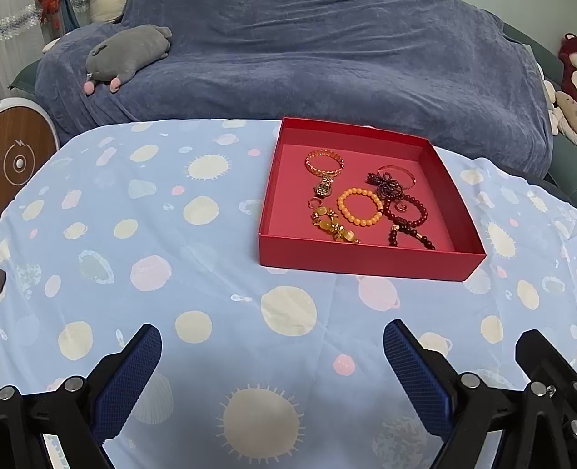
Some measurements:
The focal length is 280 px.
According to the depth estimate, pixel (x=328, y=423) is 7in from the camera.
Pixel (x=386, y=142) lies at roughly 16in from the camera.
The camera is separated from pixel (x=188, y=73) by 33in.
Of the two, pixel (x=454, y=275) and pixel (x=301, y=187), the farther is pixel (x=301, y=187).
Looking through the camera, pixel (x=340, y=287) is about 11in away.
